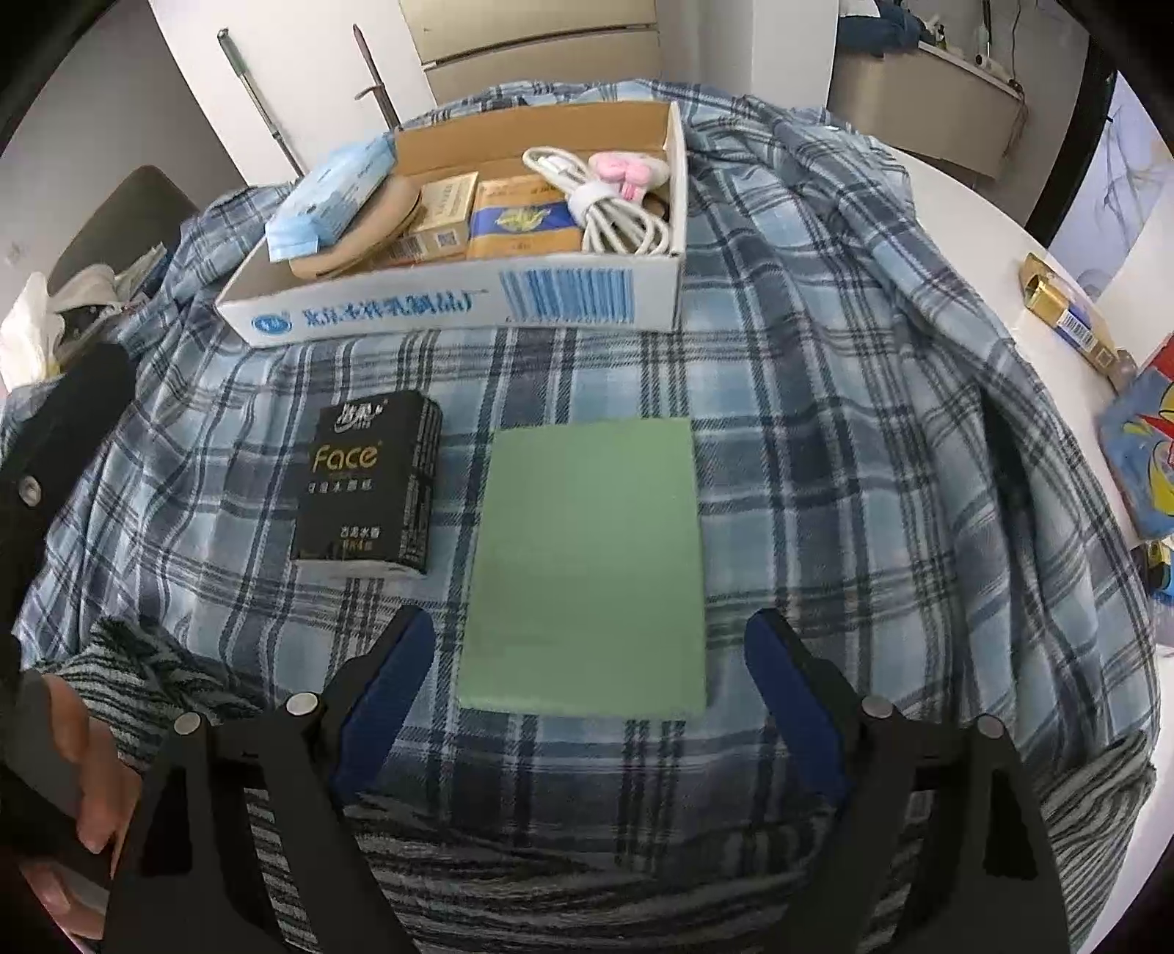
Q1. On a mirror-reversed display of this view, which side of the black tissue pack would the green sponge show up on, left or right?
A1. left

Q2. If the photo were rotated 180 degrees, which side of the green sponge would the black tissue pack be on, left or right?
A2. right

